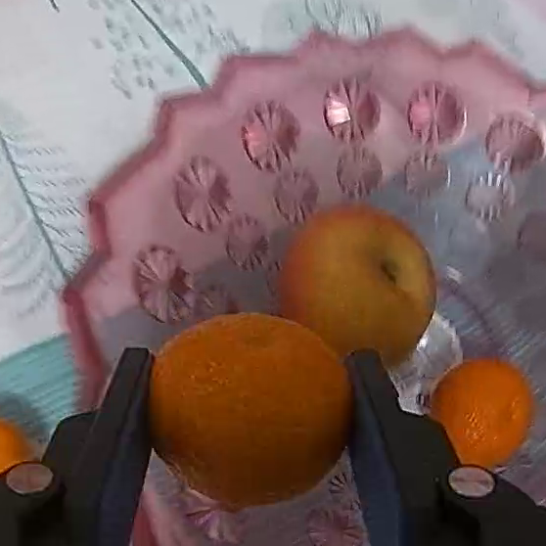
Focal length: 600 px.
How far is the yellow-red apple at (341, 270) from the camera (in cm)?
22.8
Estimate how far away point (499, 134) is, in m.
0.275
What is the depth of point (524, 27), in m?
0.395
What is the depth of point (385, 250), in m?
0.219
